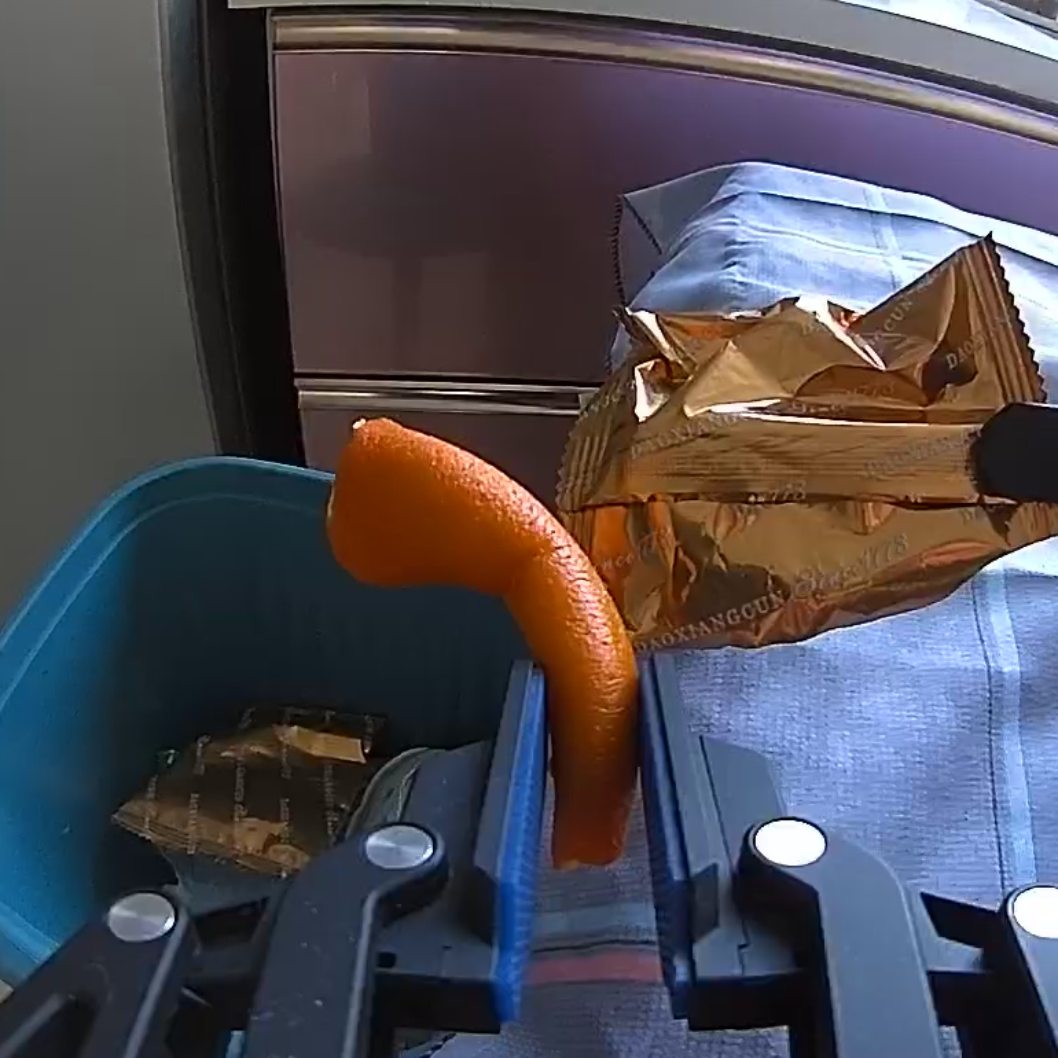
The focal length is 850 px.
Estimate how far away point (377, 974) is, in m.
0.067
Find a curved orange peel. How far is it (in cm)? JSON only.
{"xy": [520, 598], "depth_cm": 12.8}
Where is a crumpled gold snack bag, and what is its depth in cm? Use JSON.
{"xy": [794, 484], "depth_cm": 16.3}
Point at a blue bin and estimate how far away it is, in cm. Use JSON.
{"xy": [30, 682], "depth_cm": 23.2}
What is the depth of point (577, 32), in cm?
54.7
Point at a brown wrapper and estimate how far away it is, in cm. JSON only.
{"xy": [257, 789], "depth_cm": 30.6}
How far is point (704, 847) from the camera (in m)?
0.081
